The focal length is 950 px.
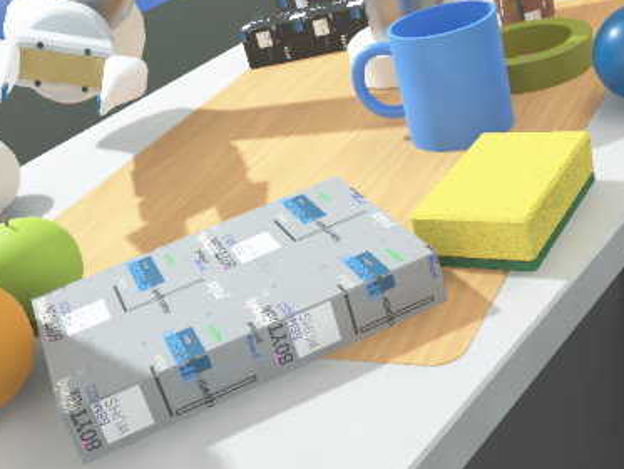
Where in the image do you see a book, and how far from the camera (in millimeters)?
[228,312], 492 millimeters

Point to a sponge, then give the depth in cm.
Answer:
(506, 200), 51.5 cm

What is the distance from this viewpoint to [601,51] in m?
0.65

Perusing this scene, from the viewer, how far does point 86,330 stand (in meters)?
0.52

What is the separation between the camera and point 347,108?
81.1 centimetres

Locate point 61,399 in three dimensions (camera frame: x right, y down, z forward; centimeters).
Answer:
(-12.1, 7.9, 46.0)

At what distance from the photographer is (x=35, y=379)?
54.6 cm

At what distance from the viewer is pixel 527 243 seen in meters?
0.50

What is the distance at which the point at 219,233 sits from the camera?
1.904ft

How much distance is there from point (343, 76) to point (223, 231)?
351mm

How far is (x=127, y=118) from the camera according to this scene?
3.127 ft

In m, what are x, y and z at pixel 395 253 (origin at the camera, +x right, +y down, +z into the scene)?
(0.044, 0.010, 0.501)

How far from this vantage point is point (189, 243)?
1.899 ft

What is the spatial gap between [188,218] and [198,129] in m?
0.19

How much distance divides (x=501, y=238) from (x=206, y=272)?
16.5cm
